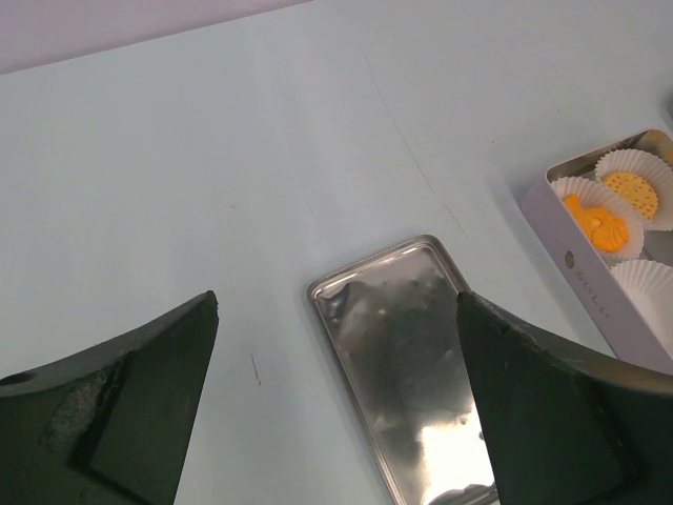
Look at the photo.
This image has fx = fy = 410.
The distance between the camera and the surface at [346, 221] comes out to 14.2 inches.
Looking through the camera, the surface at [608, 479] is about 2.7 inches away.
The photo places the surface at [484, 421] at a depth of 4.8 inches.
